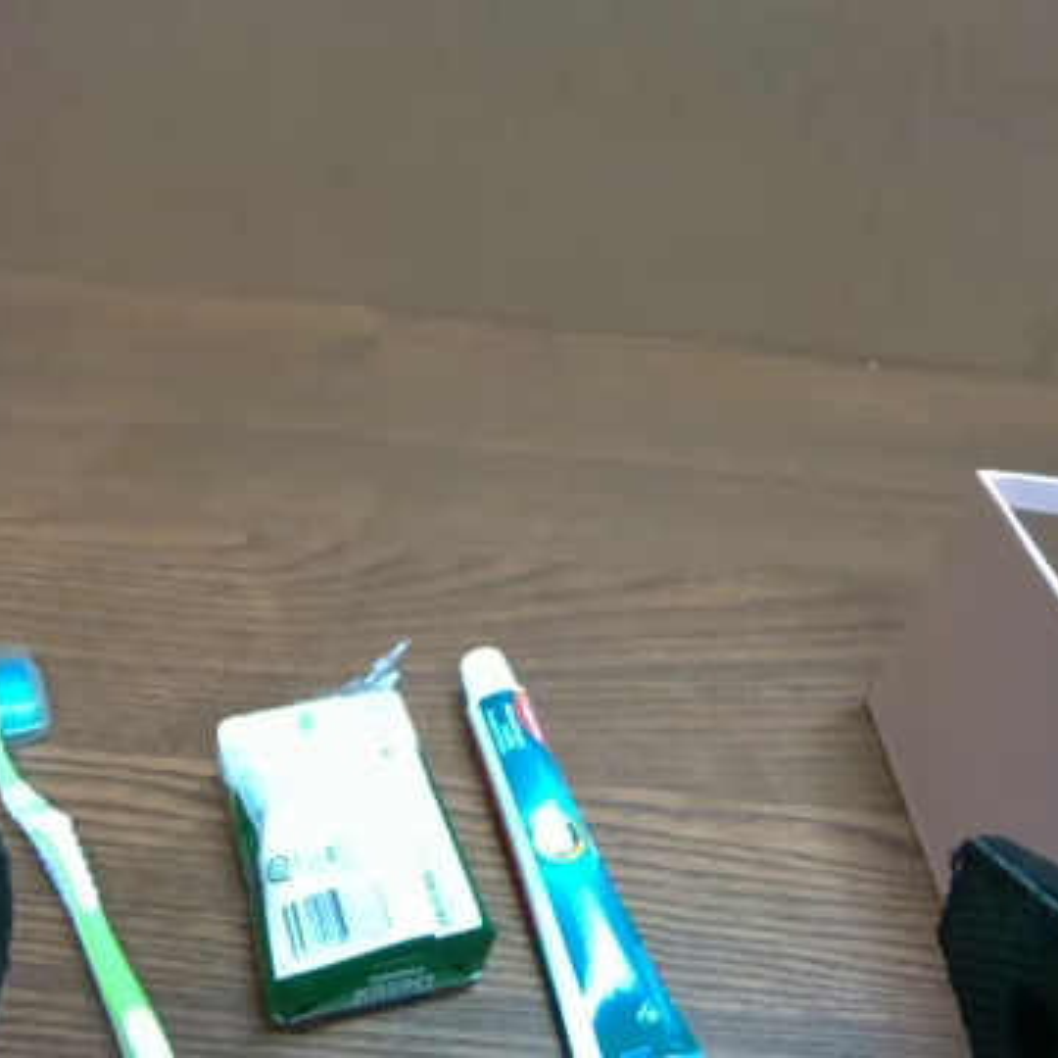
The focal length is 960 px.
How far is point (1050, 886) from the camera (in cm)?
8.1
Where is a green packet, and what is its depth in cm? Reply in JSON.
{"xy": [374, 930], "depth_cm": 22.9}
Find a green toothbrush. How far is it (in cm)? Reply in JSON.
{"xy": [1, 689], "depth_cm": 30.1}
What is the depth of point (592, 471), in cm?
46.7
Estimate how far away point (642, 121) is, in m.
0.532
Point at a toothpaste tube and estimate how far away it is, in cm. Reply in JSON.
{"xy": [571, 880], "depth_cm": 26.0}
